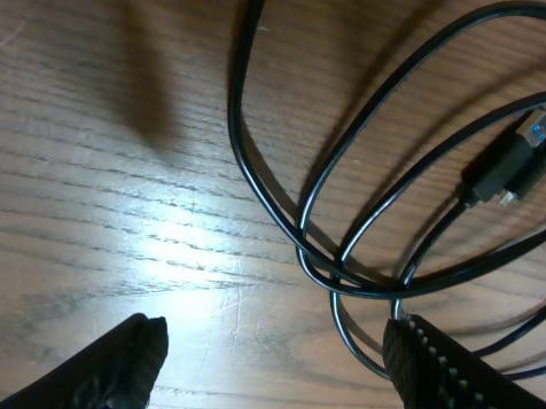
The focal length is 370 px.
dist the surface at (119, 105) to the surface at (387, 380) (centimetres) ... 20.2
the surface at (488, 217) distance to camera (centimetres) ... 16.8
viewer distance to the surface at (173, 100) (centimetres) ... 11.8
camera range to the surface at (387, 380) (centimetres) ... 21.6
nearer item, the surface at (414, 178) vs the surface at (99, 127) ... surface at (99, 127)
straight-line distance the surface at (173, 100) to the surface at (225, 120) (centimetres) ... 1.8
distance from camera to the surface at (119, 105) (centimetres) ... 11.6
